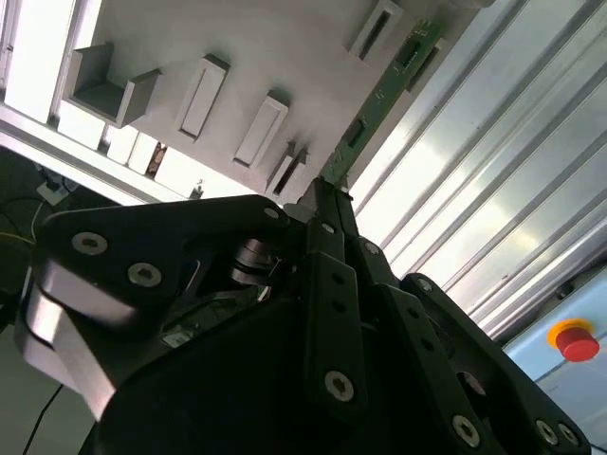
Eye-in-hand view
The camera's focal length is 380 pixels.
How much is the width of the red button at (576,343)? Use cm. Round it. ~3 centimeters.
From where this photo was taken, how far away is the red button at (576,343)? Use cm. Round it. ~31 centimeters.
